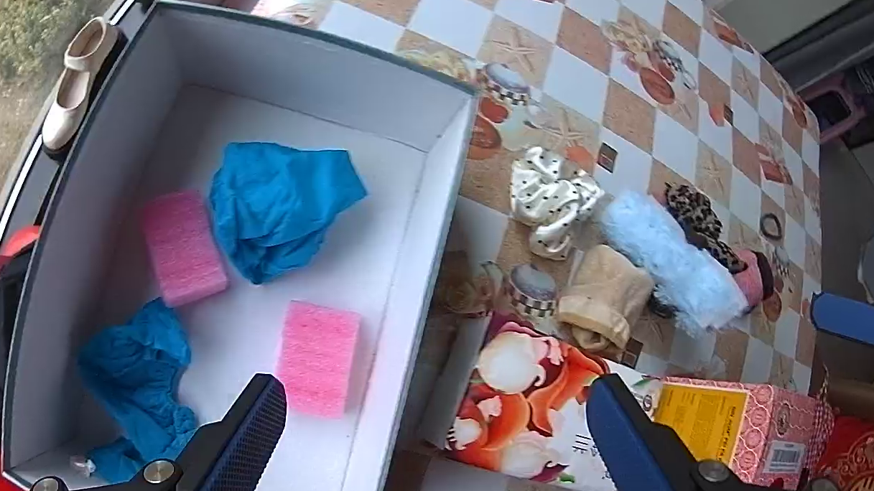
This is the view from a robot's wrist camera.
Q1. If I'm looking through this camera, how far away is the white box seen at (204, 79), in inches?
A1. 10.7in.

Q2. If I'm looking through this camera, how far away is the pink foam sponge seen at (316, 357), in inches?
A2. 10.3in.

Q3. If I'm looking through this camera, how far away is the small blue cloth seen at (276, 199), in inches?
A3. 9.4in.

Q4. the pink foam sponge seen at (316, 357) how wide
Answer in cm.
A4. 4.6cm.

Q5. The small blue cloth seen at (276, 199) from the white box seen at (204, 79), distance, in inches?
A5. 5.2in.

